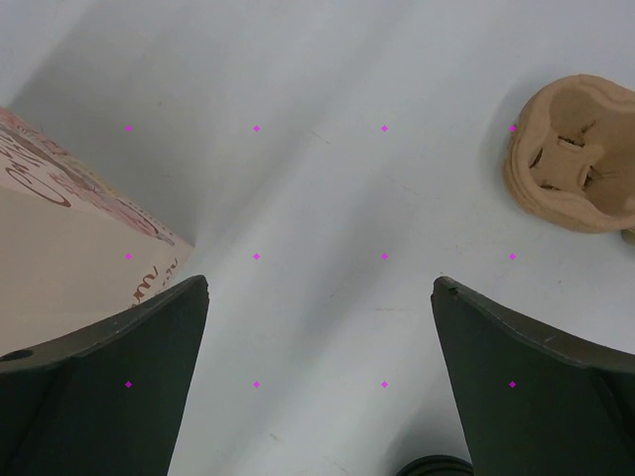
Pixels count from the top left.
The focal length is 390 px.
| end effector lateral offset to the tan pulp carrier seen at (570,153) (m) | 0.204 to the right |
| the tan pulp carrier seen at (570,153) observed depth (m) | 0.312 |
